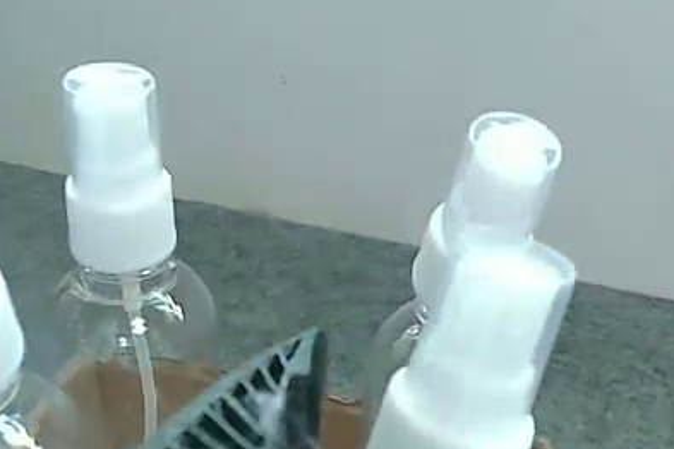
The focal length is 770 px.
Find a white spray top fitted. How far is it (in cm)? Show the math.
Pixel: (117, 184)
Edge pixels: (108, 62), (125, 273)
Span in the image = sqrt((125 - 108)**2 + (273 - 62)**2) = 212 px
Physical span ~ 4.5 cm
Distance = focal length * physical span / span in the image = 770 * 4.5 / 212 = 16.3 cm
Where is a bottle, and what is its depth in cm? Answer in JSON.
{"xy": [132, 305], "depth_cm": 17.6}
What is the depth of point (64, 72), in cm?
40.1
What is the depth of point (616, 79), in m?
0.327
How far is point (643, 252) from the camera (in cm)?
35.8
